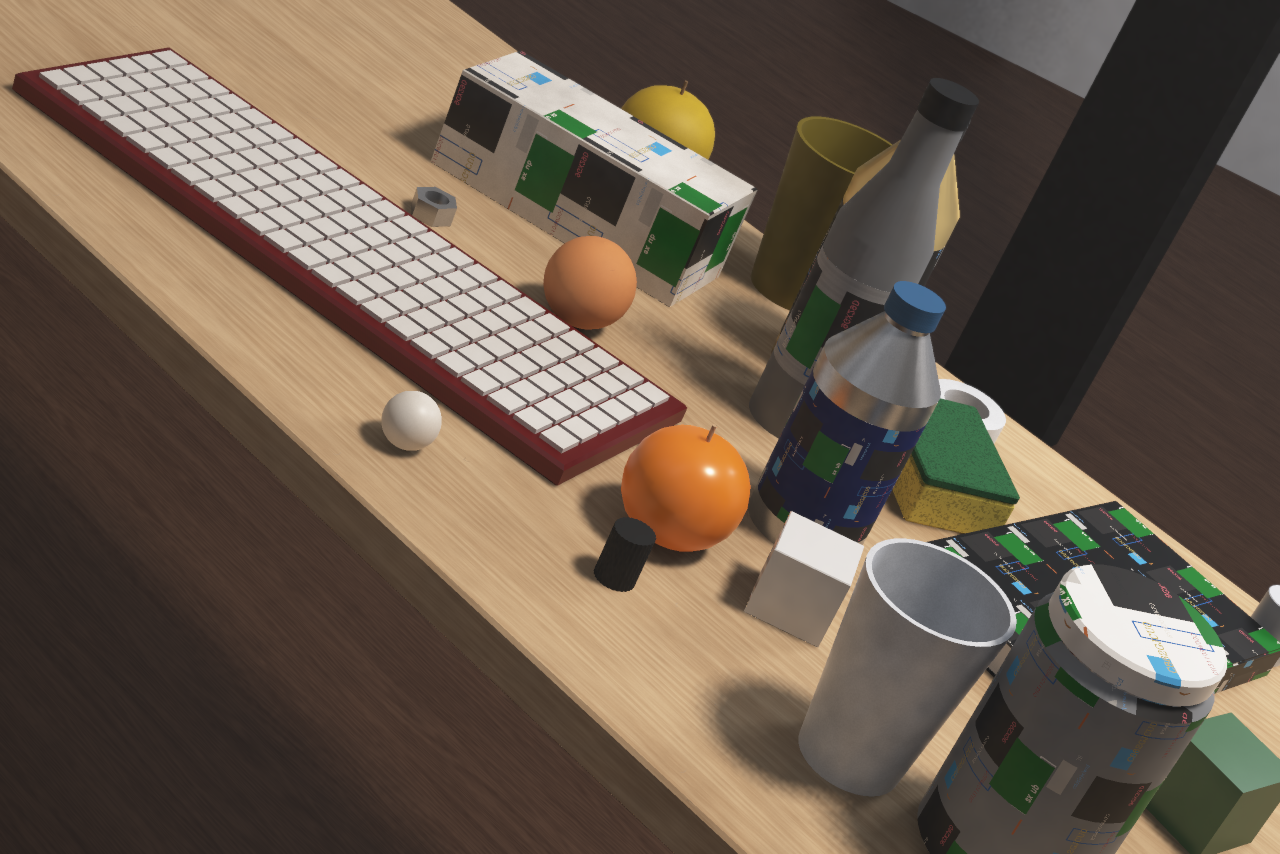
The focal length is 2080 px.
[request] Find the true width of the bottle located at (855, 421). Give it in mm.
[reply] Looks like 67 millimetres.
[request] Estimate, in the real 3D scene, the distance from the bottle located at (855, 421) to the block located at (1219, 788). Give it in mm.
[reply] Straight line: 262 millimetres.
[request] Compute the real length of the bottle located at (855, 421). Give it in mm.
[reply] 141 millimetres or so.
